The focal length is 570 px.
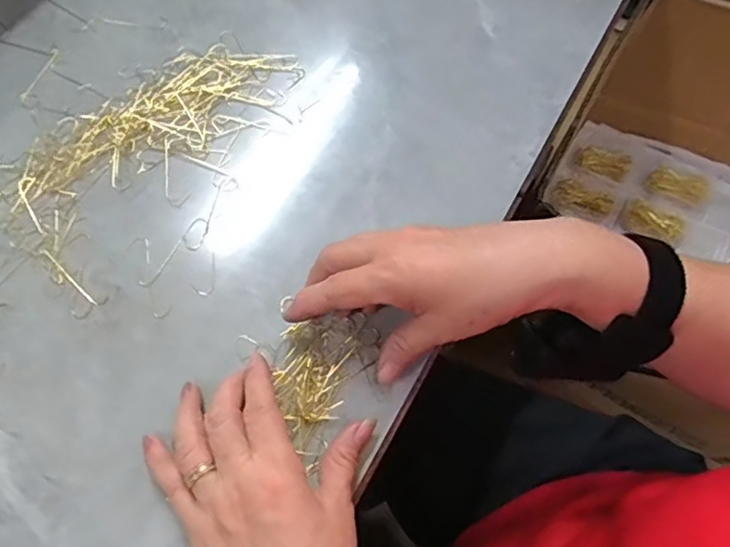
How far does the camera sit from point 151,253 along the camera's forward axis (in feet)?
1.261

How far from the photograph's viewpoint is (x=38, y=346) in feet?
1.163

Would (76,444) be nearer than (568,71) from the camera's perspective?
Yes

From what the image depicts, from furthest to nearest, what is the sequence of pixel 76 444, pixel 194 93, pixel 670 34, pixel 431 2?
pixel 670 34 > pixel 431 2 > pixel 194 93 > pixel 76 444

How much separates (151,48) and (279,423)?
0.338m

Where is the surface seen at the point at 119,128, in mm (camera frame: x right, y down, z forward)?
(-185, -108, 425)

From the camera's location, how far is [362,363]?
35.8 centimetres

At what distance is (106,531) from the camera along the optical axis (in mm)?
309

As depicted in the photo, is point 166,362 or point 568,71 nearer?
point 166,362

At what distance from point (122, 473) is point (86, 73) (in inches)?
12.40

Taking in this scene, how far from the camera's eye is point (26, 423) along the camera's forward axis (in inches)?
13.08

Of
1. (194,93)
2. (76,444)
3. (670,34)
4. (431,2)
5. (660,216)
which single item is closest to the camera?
(76,444)

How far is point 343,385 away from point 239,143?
0.666ft

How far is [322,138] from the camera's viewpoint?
0.435 m

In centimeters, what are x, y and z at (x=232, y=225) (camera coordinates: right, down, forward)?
(-9.4, -3.3, 39.7)

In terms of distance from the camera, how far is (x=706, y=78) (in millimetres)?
702

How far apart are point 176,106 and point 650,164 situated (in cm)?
67.1

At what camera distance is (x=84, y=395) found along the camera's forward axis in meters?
0.342

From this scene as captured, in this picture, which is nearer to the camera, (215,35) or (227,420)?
(227,420)

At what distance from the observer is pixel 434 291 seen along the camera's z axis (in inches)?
11.64

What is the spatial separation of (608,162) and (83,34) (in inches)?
26.21

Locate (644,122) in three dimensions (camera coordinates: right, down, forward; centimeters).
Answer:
(37.5, -20.2, 78.8)
